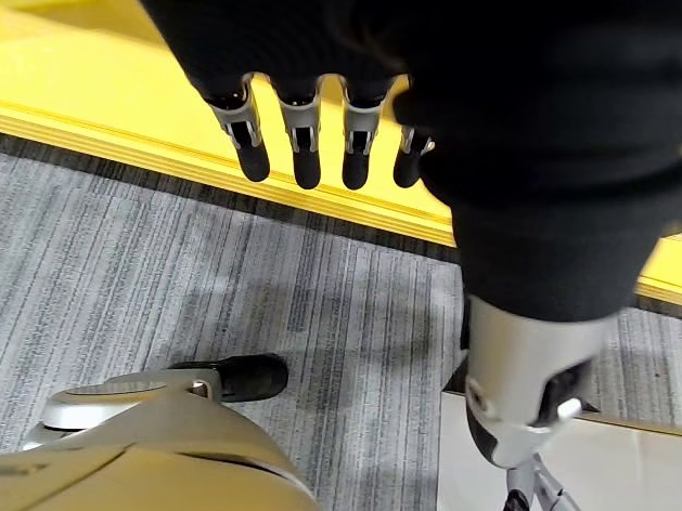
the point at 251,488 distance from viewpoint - 13 centimeters
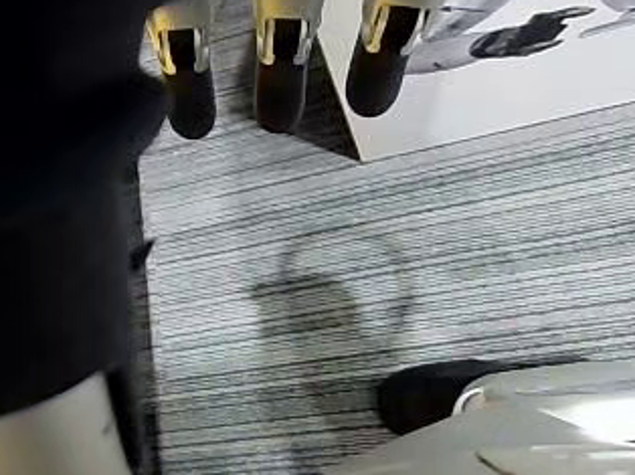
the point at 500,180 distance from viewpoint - 58 centimeters
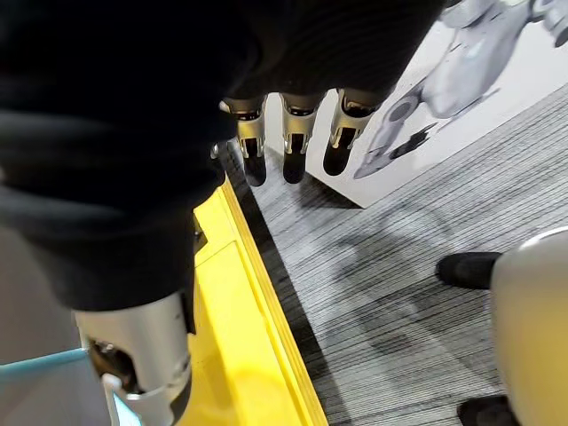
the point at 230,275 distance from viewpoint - 52 centimeters
